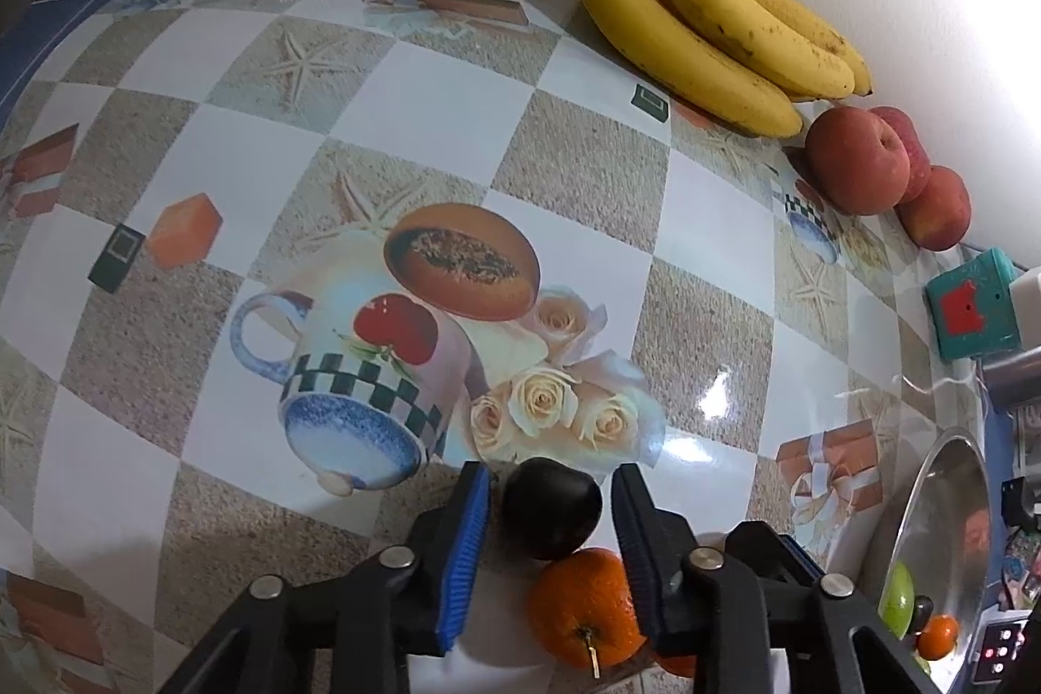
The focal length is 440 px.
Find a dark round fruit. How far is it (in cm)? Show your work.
Pixel: (552, 505)
Edge pixels: (504, 493), (594, 529)
Size in the image = sqrt((594 - 504)^2 + (529 - 493)^2) = 97 px
Physical size: about 2.7 cm
Distance = focal length * physical size / size in the image = 440 * 2.7 / 97 = 12.2 cm
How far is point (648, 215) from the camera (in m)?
0.17
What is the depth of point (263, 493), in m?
0.11
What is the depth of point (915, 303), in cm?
25.2
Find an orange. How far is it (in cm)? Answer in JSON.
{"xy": [581, 606], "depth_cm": 10.2}
